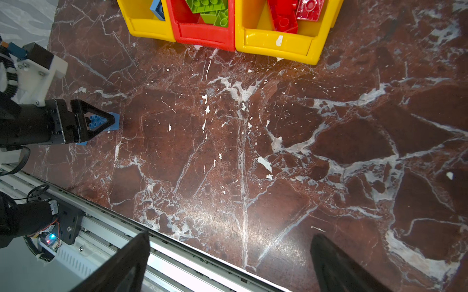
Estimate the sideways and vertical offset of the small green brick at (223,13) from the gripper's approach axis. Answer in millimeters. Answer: Left by 4 millimeters and up by 152 millimeters
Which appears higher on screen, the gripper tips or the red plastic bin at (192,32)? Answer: The red plastic bin at (192,32)
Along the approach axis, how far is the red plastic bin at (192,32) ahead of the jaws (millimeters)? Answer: ~265 millimeters
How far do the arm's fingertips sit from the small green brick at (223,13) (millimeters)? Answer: ~322 millimeters
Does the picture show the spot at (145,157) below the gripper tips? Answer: No
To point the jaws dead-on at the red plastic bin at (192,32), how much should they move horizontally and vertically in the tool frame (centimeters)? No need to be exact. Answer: Left by 6 centimeters and up by 12 centimeters
